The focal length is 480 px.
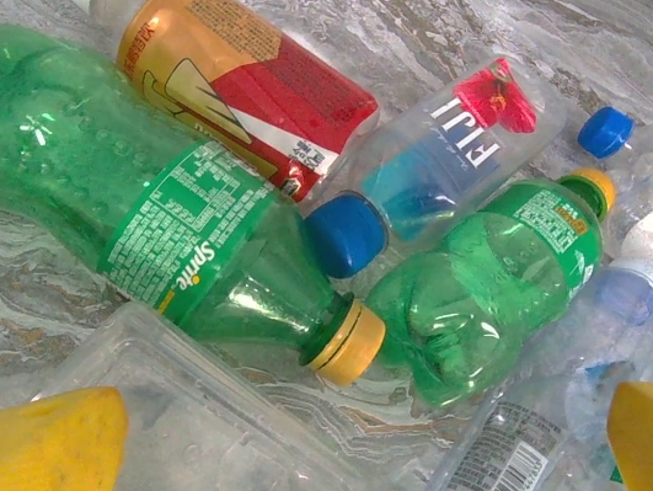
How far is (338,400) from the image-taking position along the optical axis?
0.206 metres

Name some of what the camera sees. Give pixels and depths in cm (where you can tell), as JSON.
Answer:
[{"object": "crushed clear plastic tray", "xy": [204, 439]}, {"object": "green Sprite bottle", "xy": [155, 217], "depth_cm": 14.5}, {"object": "Fiji bottle", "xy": [450, 156], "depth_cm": 20.0}]

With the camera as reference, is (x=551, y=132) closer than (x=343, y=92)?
No

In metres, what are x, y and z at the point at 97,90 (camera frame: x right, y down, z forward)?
(-0.072, -0.049, 0.155)

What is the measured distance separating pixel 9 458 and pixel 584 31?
17.61 inches

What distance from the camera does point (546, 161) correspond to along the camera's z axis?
0.305 meters

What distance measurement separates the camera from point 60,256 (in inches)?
7.38

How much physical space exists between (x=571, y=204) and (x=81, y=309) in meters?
0.207

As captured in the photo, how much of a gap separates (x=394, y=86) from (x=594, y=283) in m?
0.153

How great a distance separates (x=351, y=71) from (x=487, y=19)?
0.135 meters

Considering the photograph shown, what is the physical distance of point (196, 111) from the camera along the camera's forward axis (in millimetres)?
182

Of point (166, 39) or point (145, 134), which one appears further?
point (166, 39)

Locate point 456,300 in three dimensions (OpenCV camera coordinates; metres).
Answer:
(0.048, 0.020, 0.177)

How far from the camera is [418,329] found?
7.05 inches

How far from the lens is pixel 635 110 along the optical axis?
36.4 cm

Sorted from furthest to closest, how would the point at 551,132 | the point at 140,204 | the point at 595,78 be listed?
1. the point at 595,78
2. the point at 551,132
3. the point at 140,204

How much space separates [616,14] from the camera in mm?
404

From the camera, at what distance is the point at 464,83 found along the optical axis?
223mm
